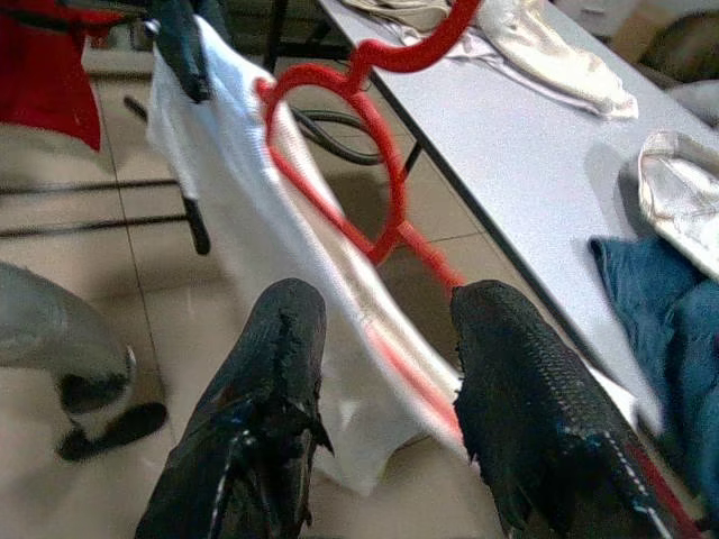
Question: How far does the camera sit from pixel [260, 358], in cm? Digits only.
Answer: 6.8

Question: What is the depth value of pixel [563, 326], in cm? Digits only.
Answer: 43.4

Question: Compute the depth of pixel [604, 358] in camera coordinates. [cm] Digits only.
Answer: 41.3

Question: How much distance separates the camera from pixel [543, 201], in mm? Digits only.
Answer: 535

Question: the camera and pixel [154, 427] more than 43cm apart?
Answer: Yes.

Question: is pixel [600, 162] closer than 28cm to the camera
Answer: No.

